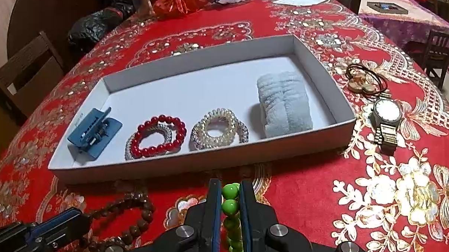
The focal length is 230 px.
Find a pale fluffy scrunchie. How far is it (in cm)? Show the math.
Pixel: (281, 93)
Edge pixels: (261, 107), (308, 98)
Apparent span = sqrt((308 - 261)**2 + (107 - 98)**2) = 48 px
True span ~ 4.7 cm
Distance = focal length * true span / apparent span = 230 * 4.7 / 48 = 22.5 cm
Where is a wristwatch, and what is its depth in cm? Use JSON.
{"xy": [387, 114], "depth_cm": 20.1}
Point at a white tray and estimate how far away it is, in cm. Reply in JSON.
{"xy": [184, 86], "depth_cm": 33.5}
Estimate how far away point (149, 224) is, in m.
0.184
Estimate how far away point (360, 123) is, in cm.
21.7
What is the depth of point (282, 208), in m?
0.173
